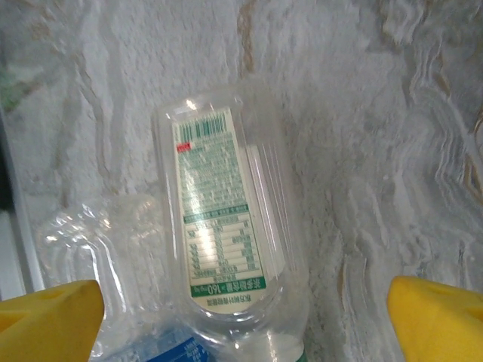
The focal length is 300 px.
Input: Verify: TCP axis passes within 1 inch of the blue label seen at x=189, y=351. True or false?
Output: False
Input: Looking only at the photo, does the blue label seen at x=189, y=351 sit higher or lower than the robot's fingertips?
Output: Lower
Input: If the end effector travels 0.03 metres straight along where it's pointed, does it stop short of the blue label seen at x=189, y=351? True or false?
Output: False
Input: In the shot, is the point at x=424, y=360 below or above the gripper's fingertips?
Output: Below
